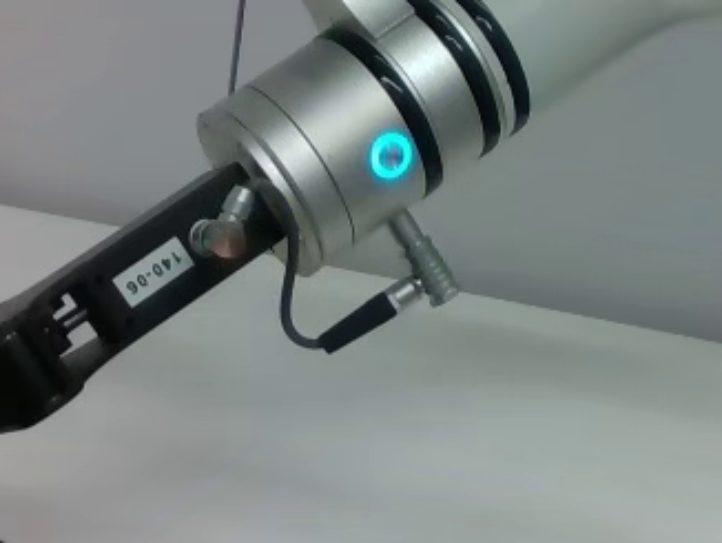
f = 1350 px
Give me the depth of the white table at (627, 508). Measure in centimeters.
57.7
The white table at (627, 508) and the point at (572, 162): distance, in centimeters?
28.6
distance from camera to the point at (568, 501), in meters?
0.573
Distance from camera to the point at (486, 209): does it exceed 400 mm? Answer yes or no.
yes
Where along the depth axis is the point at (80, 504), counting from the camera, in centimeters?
51.4
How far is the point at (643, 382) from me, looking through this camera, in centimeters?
72.0
